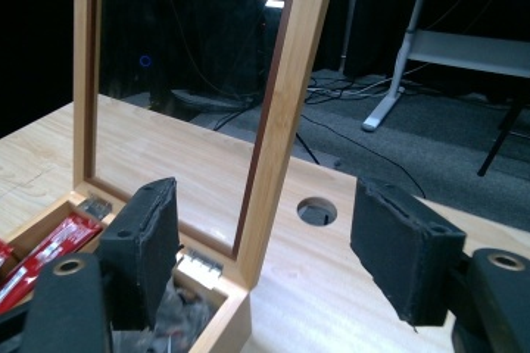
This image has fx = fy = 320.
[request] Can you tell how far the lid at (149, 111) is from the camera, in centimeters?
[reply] around 28.3 cm
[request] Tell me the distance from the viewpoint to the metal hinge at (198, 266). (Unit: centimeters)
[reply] around 26.7 cm
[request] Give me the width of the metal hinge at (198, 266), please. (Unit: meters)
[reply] around 0.020 m
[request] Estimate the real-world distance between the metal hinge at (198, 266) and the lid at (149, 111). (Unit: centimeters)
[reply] around 14.2 cm
